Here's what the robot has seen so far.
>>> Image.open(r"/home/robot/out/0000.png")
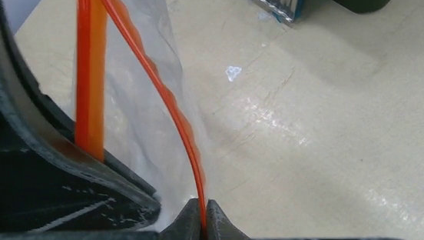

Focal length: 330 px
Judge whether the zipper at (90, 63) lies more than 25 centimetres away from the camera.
no
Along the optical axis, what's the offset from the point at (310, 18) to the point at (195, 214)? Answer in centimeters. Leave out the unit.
-21
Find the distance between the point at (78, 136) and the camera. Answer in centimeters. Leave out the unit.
13
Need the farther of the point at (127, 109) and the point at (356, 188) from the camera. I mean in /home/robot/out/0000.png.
point at (127, 109)
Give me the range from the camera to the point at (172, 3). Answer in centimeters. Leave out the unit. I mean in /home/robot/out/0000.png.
40
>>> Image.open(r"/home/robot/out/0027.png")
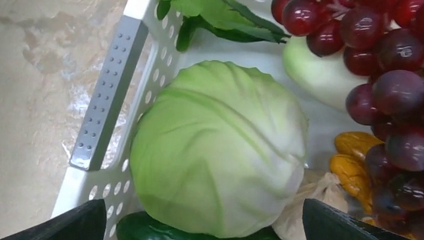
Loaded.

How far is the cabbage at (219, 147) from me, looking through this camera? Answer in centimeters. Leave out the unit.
15
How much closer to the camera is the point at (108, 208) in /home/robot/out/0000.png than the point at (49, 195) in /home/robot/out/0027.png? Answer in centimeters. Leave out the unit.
10
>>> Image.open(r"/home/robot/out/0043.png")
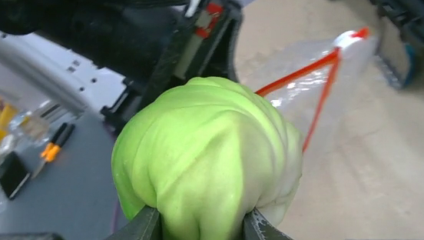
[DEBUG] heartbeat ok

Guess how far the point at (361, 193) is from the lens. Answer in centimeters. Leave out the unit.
36
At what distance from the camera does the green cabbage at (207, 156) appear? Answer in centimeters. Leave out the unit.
12
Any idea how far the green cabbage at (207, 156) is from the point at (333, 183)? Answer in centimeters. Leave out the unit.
30
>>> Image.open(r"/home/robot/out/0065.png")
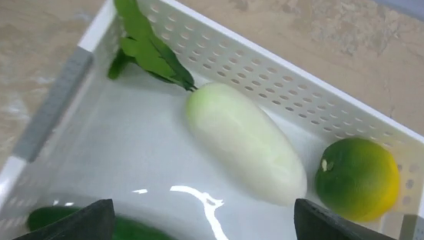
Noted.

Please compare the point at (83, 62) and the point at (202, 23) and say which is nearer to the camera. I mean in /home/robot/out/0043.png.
point at (202, 23)
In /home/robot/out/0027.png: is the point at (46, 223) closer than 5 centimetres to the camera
no
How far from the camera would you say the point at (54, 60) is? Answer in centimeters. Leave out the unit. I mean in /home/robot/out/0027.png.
25
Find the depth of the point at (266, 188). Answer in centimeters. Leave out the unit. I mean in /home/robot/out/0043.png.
13
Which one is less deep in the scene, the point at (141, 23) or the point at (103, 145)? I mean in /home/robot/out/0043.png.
point at (141, 23)
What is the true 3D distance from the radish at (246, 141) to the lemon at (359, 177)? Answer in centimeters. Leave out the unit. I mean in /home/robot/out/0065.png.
10
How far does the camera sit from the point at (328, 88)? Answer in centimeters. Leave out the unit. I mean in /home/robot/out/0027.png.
19
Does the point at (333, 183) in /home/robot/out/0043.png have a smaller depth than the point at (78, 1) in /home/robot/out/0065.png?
no
